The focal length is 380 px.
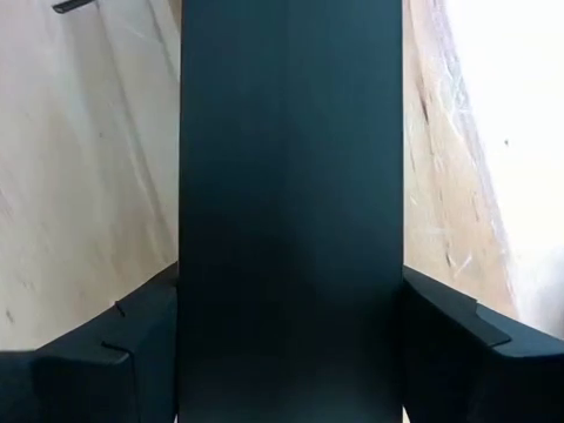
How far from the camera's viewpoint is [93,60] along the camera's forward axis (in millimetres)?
124

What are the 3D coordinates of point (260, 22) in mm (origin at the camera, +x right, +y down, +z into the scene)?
(-5, -40, 81)

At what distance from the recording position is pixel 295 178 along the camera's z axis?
81 millimetres

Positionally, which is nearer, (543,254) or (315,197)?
(315,197)

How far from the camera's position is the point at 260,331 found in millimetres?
79

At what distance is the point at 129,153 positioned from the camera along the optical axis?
12.6 cm

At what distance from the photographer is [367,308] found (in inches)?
3.24

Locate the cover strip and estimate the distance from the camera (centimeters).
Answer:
(289, 176), 8.1 centimeters

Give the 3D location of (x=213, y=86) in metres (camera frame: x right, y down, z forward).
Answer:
(-0.014, -0.026, 0.080)

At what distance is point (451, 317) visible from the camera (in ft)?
0.231

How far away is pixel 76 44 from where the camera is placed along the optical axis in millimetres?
123

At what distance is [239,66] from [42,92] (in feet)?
0.266

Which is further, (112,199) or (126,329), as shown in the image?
(112,199)

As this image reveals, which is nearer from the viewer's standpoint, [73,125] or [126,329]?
[126,329]

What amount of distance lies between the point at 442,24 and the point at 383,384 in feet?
0.422

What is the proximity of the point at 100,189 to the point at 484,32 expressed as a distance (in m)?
0.151

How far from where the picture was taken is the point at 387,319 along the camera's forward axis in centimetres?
8.3

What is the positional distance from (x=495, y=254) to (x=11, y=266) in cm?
17.2
